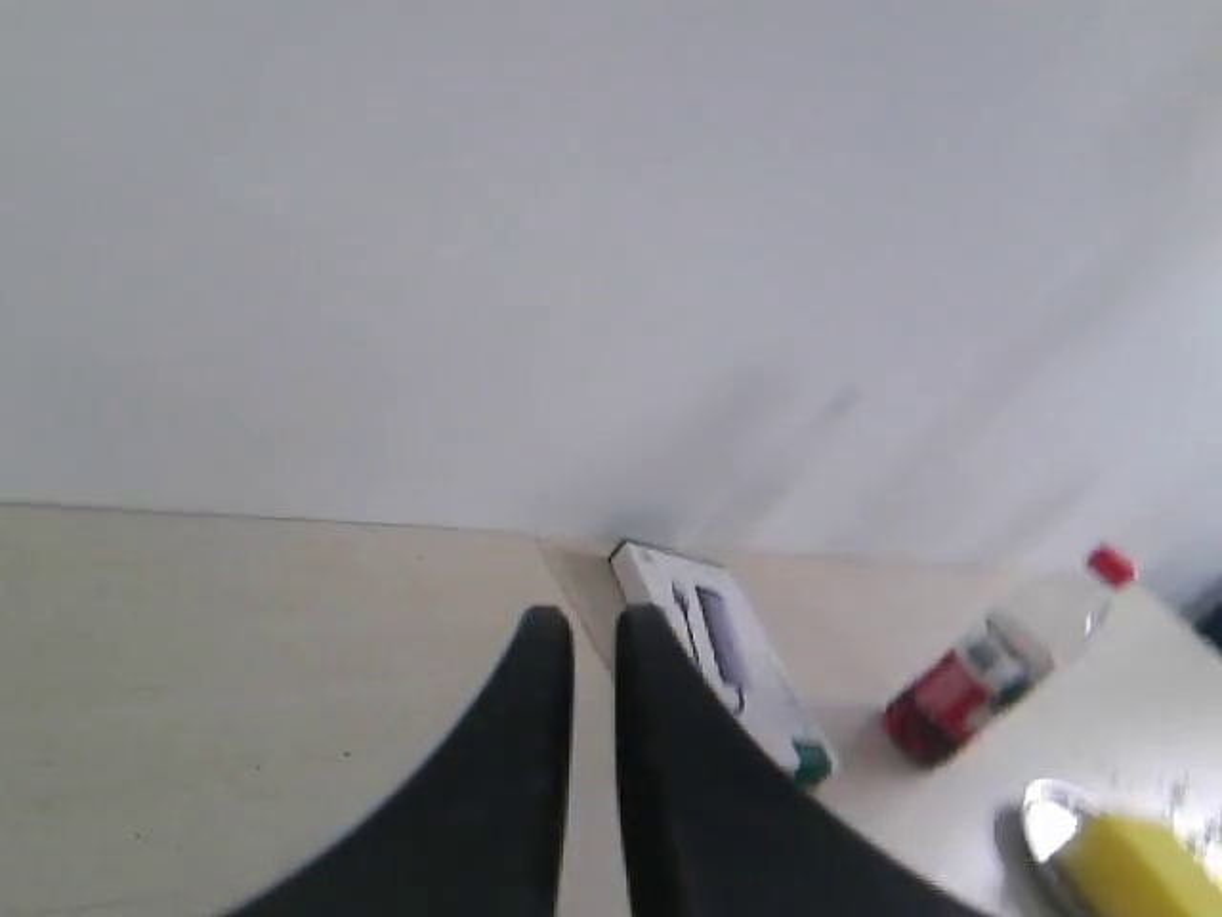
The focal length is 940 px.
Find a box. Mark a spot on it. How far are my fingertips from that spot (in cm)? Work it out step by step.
Where the fingertips would meet: at (603, 668), depth ≈ 12.0 cm
Box: at (718, 631), depth ≈ 68.6 cm
Ahead = object depth - fingertip depth = 68.6 - 12.0 = 56.6 cm
Right of the fingertips ≈ 8.1 cm
Down from the fingertips ≈ 12.4 cm
Total distance = √(ahead² + right² + down²) = √(56.6² + 8.1² + 12.4²) = 58.5 cm
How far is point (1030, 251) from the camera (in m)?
0.751
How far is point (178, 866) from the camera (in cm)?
37.4
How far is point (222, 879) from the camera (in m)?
0.379
